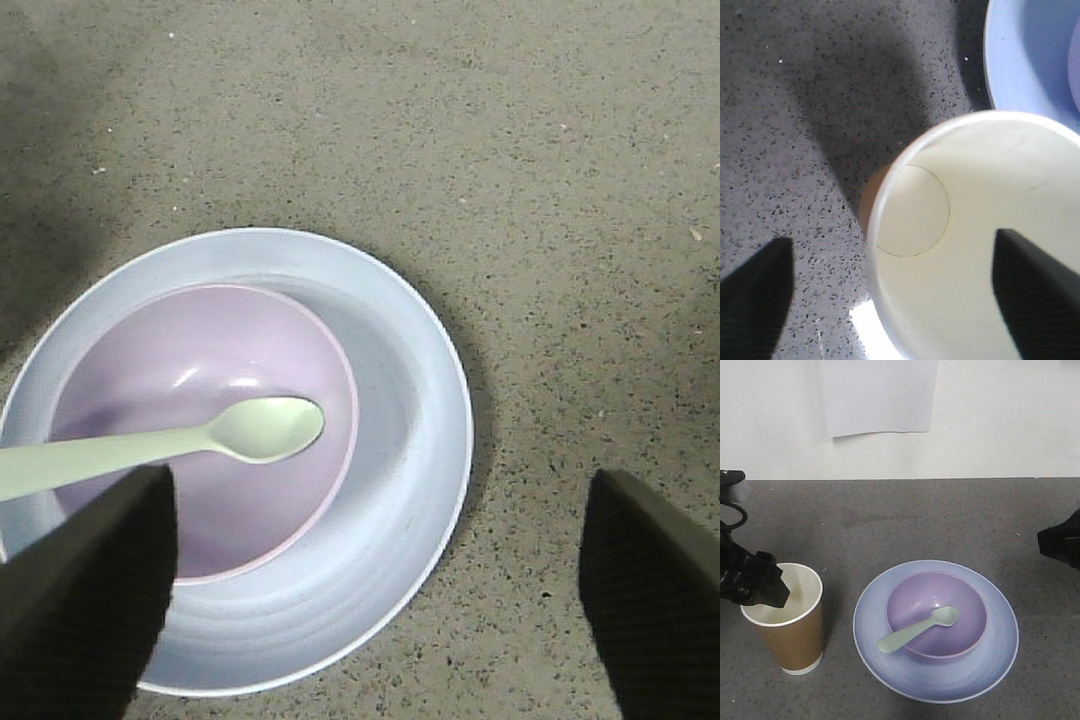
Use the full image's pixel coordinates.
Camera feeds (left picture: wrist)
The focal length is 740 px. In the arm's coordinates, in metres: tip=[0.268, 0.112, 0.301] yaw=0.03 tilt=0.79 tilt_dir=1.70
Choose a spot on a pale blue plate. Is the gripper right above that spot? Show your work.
Pale blue plate: at (408, 373)
Going straight down, the gripper lands at: (423, 612)
Offset right in the picture ≈ -0.006 m
Offset up in the picture ≈ 0.111 m
Picture right, in the arm's axes = (cos(yaw), sin(yaw)) = (cos(0.03), sin(0.03)) = (1.000, 0.030)
Picture up, in the arm's axes = (-sin(yaw), cos(yaw)) = (-0.030, 1.000)
Move = offset right · picture right + offset up · picture up = -0.006 · (1.000, 0.030) + 0.111 · (-0.030, 1.000) = (-0.009, 0.111) m
New position = tip + move = (0.268, 0.112) + (-0.009, 0.111) = (0.259, 0.223) m
Distance to move = √((-0.009)² + 0.111²) = 0.111 m
Lined up (within 0.02 m)? 0.111 ≥ 0.02, so no
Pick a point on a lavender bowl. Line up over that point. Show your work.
Lavender bowl: at (175, 362)
Going straight down, the gripper lands at: (423, 612)
Offset right in the picture ≈ -0.121 m
Offset up in the picture ≈ 0.114 m
Picture right, in the arm's axes = (cos(yaw), sin(yaw)) = (cos(0.03), sin(0.03)) = (1.000, 0.030)
Picture up, in the arm's axes = (-sin(yaw), cos(yaw)) = (-0.030, 1.000)
Move = offset right · picture right + offset up · picture up = -0.121 · (1.000, 0.030) + 0.114 · (-0.030, 1.000) = (-0.124, 0.110) m
New position = tip + move = (0.268, 0.112) + (-0.124, 0.110) = (0.144, 0.222) m
Distance to move = √((-0.124)² + 0.110²) = 0.166 m
Lined up to begin with (within 0.02 m)? 0.166 ≥ 0.02, so no
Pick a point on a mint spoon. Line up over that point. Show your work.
Mint spoon: at (207, 437)
Going straight down, the gripper lands at: (423, 612)
Offset right in the picture ≈ -0.094 m
Offset up in the picture ≈ 0.070 m
Picture right, in the arm's axes = (cos(yaw), sin(yaw)) = (cos(0.03), sin(0.03)) = (1.000, 0.030)
Picture up, in the arm's axes = (-sin(yaw), cos(yaw)) = (-0.030, 1.000)
Move = offset right · picture right + offset up · picture up = -0.094 · (1.000, 0.030) + 0.070 · (-0.030, 1.000) = (-0.096, 0.067) m
New position = tip + move = (0.268, 0.112) + (-0.096, 0.067) = (0.172, 0.179) m
Distance to move = √((-0.096)² + 0.067²) = 0.117 m
Lined up to begin with (within 0.02 m)? 0.117 ≥ 0.02, so no
